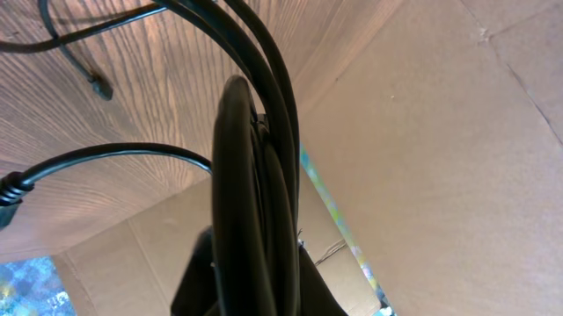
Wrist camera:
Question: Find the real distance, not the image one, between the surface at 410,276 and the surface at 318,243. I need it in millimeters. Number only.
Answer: 316

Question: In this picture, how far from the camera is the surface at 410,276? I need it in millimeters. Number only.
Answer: 783

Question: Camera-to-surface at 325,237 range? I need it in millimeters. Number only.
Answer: 1014

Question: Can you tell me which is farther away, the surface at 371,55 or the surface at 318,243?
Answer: surface at 318,243

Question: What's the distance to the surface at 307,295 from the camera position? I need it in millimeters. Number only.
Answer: 63

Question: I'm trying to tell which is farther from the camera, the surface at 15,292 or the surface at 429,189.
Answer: surface at 15,292

